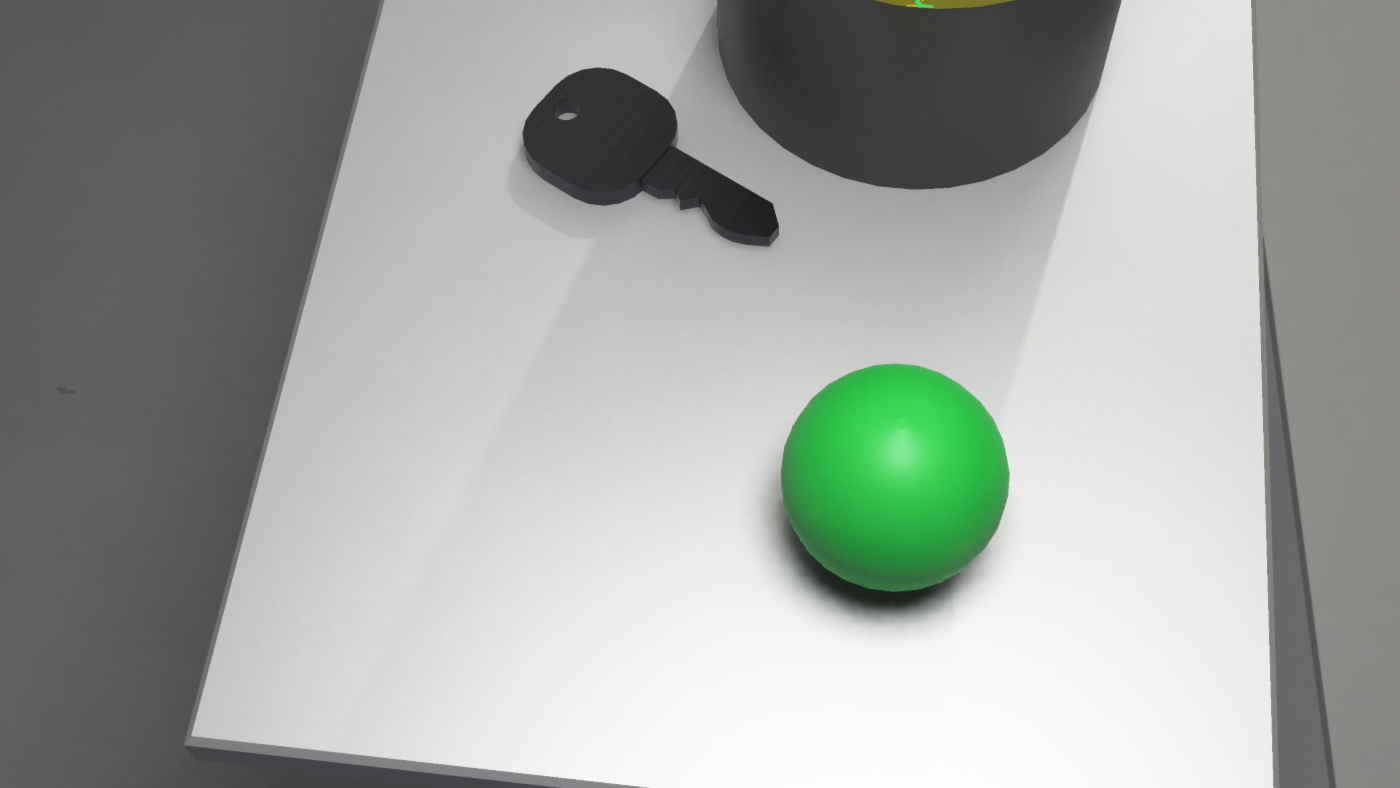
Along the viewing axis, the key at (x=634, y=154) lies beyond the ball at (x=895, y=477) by 2.1 in.
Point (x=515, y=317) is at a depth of 10.4 in.
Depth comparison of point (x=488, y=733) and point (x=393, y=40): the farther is point (x=393, y=40).
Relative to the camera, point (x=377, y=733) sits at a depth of 9.2 in.
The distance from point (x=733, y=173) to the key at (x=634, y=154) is 0.6 in.
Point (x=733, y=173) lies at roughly 10.8 in from the camera.
